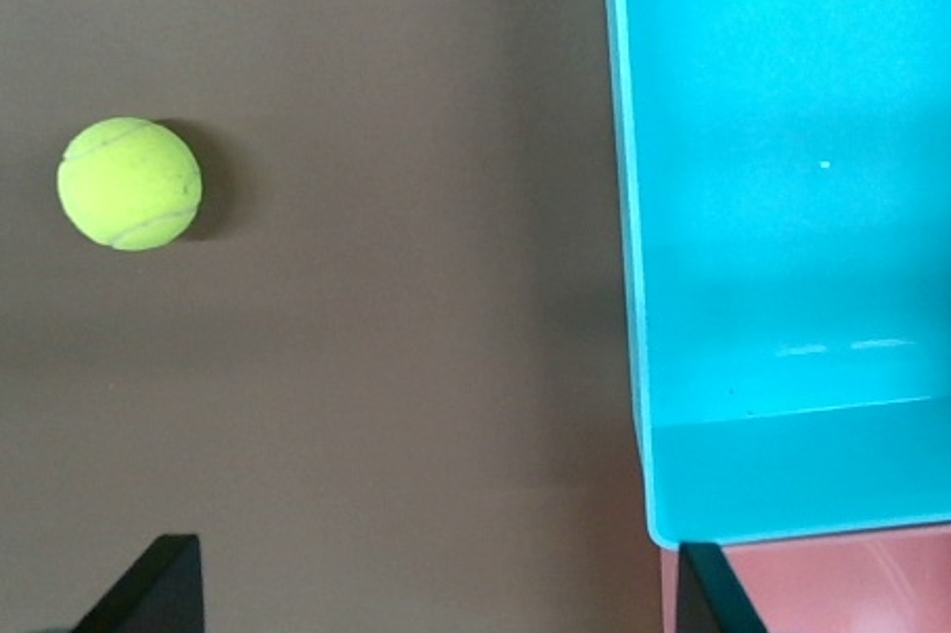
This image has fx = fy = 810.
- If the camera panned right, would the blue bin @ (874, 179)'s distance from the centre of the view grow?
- No
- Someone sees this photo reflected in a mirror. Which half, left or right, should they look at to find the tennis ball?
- Right
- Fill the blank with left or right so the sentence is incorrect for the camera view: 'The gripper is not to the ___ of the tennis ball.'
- Right
